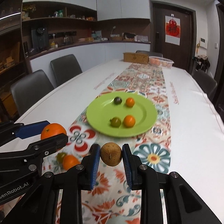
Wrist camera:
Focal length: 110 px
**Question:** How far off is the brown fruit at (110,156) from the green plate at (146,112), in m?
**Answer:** 0.249 m

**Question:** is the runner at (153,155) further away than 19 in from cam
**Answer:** No

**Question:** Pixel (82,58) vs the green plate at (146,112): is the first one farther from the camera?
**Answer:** Yes

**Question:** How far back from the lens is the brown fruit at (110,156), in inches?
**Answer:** 4.1 in

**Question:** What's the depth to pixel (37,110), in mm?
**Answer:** 390 mm

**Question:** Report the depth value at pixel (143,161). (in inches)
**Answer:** 8.2 in

